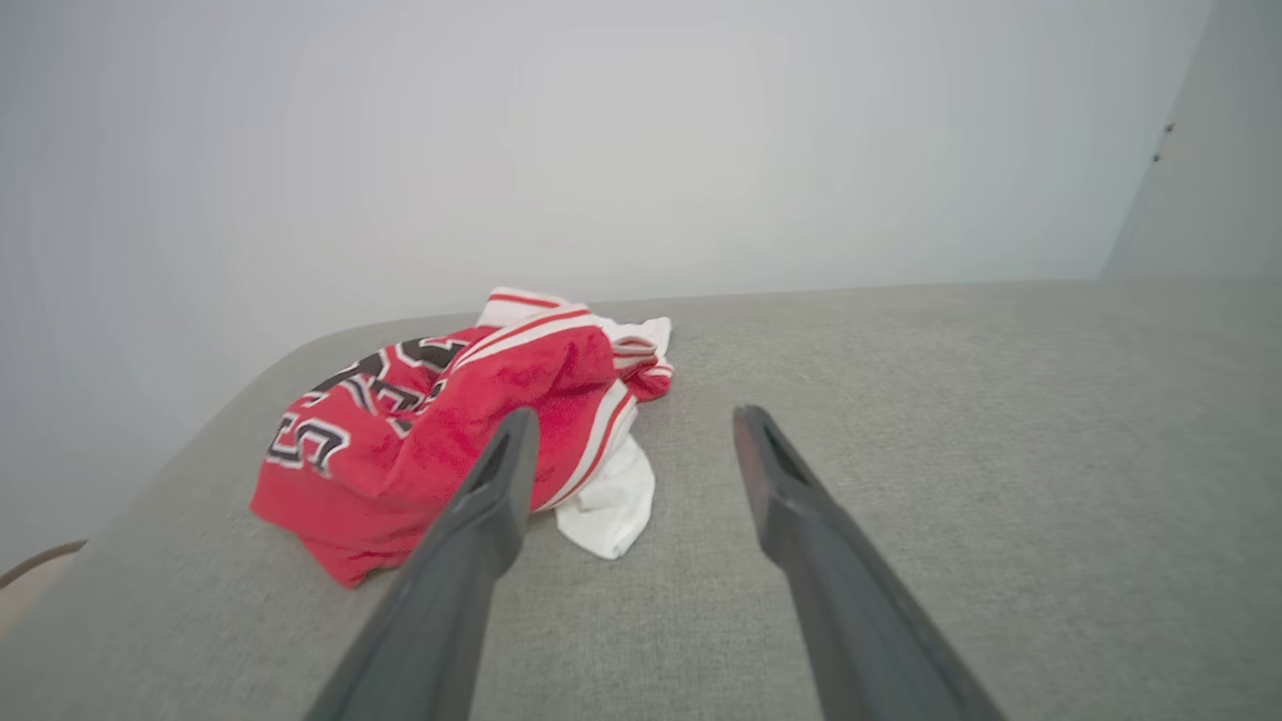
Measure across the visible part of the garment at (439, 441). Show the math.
Physical size ~ 20.8 cm
Endpoints: (280, 525), (642, 336)
Size in pixels = sqrt((642 - 280)**2 + (525 - 336)**2) = 408 px
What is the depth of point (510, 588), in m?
0.224
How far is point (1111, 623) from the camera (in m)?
0.187
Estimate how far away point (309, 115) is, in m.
0.522
